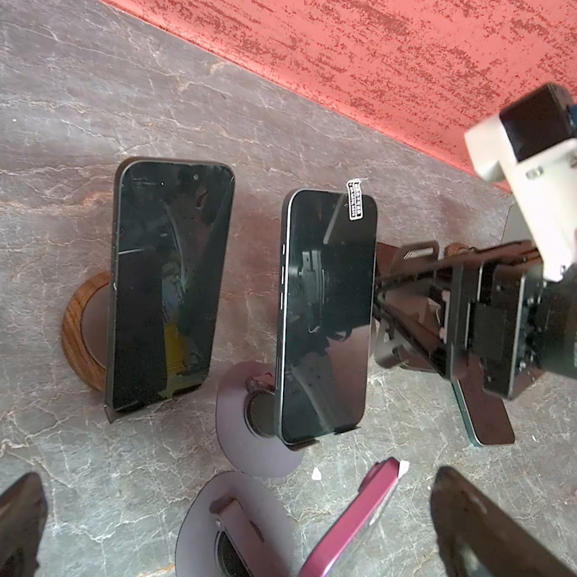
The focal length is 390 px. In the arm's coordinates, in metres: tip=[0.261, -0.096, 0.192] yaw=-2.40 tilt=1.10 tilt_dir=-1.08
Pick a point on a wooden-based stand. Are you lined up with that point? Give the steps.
Wooden-based stand: at (79, 322)
Going straight down, the gripper lands at: (97, 524)
Offset right in the image ≈ -0.035 m
Offset up in the image ≈ 0.113 m
Image right, in the arm's axes = (cos(yaw), sin(yaw)) = (cos(-2.40), sin(-2.40)) = (-0.737, -0.675)
Image up, in the arm's axes = (-sin(yaw), cos(yaw)) = (0.675, -0.737)
Move = offset right × image right + offset up × image up = -0.035 × (-0.737, -0.675) + 0.113 × (0.675, -0.737) = (0.102, -0.060) m
Goal = tip + move = (0.261, -0.096) + (0.102, -0.060) = (0.363, -0.156) m
Length of the move = √(0.102² + (-0.060)²) = 0.118 m
Lined up (within 0.02 m)? 0.118 ≥ 0.02, so no
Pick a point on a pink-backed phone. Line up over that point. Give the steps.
Pink-backed phone: at (342, 530)
Going straight down, the gripper lands at: (97, 524)
Offset right in the image ≈ 0.067 m
Offset up in the image ≈ -0.006 m
Image right, in the arm's axes = (cos(yaw), sin(yaw)) = (cos(-2.40), sin(-2.40)) = (-0.737, -0.675)
Image up, in the arm's axes = (-sin(yaw), cos(yaw)) = (0.675, -0.737)
Move = offset right × image right + offset up × image up = 0.067 × (-0.737, -0.675) + (-0.006) × (0.675, -0.737) = (-0.053, -0.041) m
Goal = tip + move = (0.261, -0.096) + (-0.053, -0.041) = (0.208, -0.137) m
Length of the move = √((-0.053)² + (-0.041)²) = 0.067 m
Lined up before moving (within 0.02 m)? 0.067 ≥ 0.02, so no
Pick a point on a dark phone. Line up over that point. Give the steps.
Dark phone: at (489, 417)
Going straight down, the gripper lands at: (97, 524)
Offset right in the image ≈ 0.401 m
Offset up in the image ≈ 0.098 m
Image right, in the arm's axes = (cos(yaw), sin(yaw)) = (cos(-2.40), sin(-2.40)) = (-0.737, -0.675)
Image up, in the arm's axes = (-sin(yaw), cos(yaw)) = (0.675, -0.737)
Move = offset right × image right + offset up × image up = 0.401 × (-0.737, -0.675) + 0.098 × (0.675, -0.737) = (-0.229, -0.343) m
Goal = tip + move = (0.261, -0.096) + (-0.229, -0.343) = (0.032, -0.439) m
Length of the move = √((-0.229)² + (-0.343)²) = 0.412 m
Lined up before moving (within 0.02 m)? 0.412 ≥ 0.02, so no
